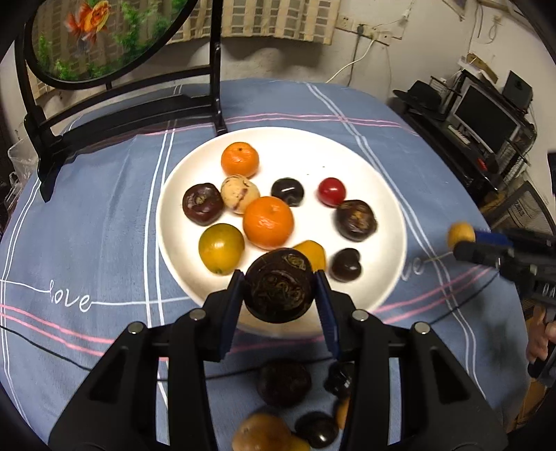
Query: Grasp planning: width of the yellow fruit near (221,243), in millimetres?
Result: 35 mm
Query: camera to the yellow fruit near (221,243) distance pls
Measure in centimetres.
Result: 15.8 cm
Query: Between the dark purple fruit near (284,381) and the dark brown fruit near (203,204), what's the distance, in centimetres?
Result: 16.8 cm
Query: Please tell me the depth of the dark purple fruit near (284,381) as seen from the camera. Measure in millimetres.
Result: 120 mm
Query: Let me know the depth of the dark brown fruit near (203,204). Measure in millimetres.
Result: 195 mm
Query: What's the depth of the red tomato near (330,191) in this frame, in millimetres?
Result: 223 mm
